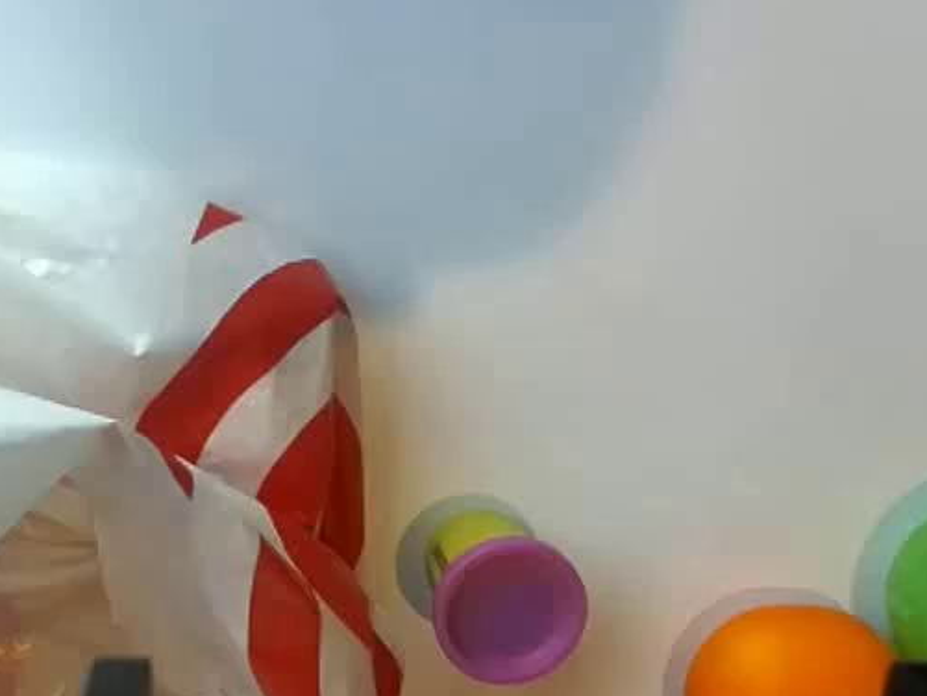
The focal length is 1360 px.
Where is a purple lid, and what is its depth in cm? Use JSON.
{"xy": [507, 600], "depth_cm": 44.6}
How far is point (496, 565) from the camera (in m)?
0.441
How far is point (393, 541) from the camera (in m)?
0.497
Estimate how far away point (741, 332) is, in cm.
47.6
